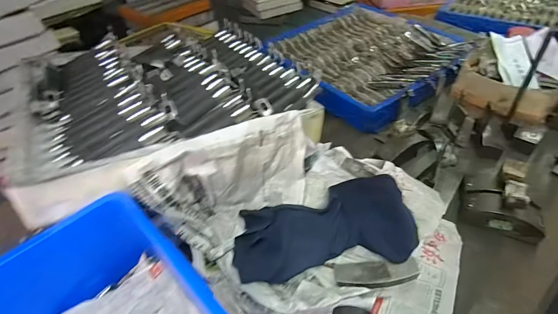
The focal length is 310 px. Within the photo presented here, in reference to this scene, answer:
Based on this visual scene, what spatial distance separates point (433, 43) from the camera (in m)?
1.112

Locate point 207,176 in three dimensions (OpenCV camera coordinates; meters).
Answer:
(-0.125, 0.033, 0.535)

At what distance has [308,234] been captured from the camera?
0.595 metres

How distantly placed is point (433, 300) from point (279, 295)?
263mm

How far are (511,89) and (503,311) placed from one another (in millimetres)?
617

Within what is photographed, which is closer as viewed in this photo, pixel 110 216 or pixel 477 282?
pixel 110 216

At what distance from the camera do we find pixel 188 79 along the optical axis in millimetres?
701

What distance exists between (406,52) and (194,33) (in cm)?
72.9

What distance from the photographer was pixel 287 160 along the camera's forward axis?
0.610m

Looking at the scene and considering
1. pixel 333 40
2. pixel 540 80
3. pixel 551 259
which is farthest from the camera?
pixel 333 40

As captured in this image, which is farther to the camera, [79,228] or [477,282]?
[477,282]

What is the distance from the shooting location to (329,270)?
23.13 inches

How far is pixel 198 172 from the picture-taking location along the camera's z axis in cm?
52.7

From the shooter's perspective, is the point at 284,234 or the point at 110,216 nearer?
the point at 110,216

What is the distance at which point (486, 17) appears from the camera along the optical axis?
4.689 feet

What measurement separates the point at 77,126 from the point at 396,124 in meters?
0.685

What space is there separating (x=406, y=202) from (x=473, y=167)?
12.35 inches

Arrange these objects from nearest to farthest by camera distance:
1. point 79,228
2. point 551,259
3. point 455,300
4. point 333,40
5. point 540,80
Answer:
point 79,228 → point 455,300 → point 551,259 → point 540,80 → point 333,40

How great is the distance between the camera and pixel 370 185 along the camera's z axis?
0.600 m

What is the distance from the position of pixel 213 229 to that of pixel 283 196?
0.149 m

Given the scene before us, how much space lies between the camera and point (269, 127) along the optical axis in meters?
0.546

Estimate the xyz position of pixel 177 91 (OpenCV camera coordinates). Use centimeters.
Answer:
(-22.7, -14.7, 68.9)

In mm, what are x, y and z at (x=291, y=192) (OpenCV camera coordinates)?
(25, 70, 617)
